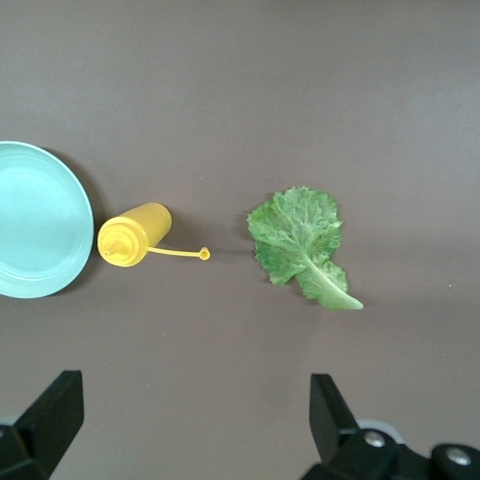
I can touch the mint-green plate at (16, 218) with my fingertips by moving two hundred fifty-eight millimetres left, forty-nine millimetres up and three hundred fifty millimetres forward.
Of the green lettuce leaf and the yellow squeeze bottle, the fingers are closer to the yellow squeeze bottle.
